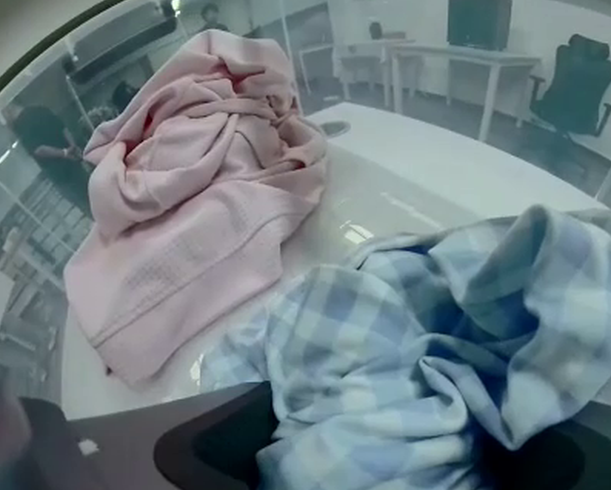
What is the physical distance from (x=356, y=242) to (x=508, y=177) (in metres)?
0.185

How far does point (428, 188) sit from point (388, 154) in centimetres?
8.3

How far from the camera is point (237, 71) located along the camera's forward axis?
234mm

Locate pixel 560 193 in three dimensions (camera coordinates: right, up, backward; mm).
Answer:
(259, 65, -149)

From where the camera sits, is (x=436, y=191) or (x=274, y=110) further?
(x=274, y=110)

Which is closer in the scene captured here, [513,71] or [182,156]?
[182,156]

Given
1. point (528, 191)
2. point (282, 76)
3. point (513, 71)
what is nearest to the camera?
point (528, 191)

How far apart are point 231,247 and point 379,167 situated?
0.585 ft

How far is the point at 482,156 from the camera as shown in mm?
217

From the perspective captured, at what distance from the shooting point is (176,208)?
0.691ft

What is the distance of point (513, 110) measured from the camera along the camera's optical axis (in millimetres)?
1569

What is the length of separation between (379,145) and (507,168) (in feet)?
0.532

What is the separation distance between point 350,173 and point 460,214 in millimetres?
133

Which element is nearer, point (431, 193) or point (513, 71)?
point (431, 193)

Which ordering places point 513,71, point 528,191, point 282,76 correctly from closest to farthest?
1. point 528,191
2. point 282,76
3. point 513,71

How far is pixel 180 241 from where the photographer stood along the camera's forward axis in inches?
7.27

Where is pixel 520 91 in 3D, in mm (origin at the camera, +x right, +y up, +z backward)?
(1880, 1568, -1395)

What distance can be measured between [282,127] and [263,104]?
0.115 ft

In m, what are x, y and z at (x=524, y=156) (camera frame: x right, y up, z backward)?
(1.647, 0.777, -1.267)

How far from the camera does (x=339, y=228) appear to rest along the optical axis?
209mm

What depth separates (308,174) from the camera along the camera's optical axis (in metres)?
0.234

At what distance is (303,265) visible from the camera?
195 mm

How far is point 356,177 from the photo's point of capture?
250 mm
